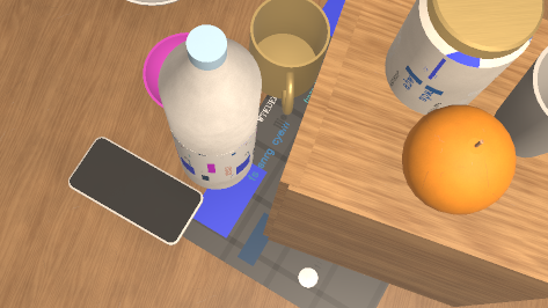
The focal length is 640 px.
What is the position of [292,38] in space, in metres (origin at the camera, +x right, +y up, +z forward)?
(0.023, 0.145, 0.815)

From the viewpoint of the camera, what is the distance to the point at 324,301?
2.417 feet

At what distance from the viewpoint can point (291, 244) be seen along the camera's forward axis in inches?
28.62

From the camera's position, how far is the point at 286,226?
626 millimetres

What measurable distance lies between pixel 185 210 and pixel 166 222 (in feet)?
0.087

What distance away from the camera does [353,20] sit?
0.516m

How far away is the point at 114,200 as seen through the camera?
29.28 inches

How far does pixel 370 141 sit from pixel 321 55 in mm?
241

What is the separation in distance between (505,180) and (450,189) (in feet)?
0.127

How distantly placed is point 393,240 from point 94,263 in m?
0.373

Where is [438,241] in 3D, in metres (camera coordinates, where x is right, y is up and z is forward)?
(0.121, -0.065, 0.474)

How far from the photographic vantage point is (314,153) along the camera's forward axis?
0.486 m

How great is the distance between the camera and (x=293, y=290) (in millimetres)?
738

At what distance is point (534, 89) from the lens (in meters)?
0.410
